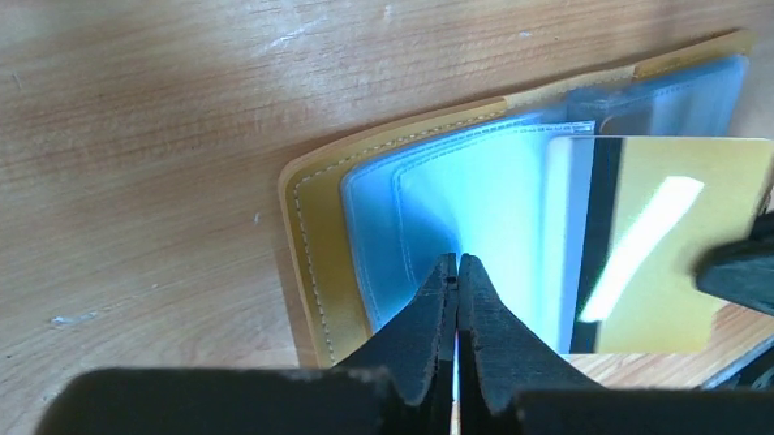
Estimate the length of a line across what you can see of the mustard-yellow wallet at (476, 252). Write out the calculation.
Actual size ≈ 12.3 cm
Edge pixels: (299, 300), (771, 175)
Size in pixels = √((771 − 299)² + (300 − 175)²) = 488 px
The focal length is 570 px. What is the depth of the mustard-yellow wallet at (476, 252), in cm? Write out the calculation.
Distance = focal length × actual size ÷ size in pixels = 570 × 12.3 ÷ 488 = 14.4 cm
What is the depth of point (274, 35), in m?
0.10
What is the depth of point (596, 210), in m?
0.15
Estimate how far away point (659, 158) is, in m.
0.14
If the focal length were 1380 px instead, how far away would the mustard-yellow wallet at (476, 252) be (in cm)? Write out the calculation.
Distance = focal length × actual size ÷ size in pixels = 1380 × 12.3 ÷ 488 = 34.8 cm
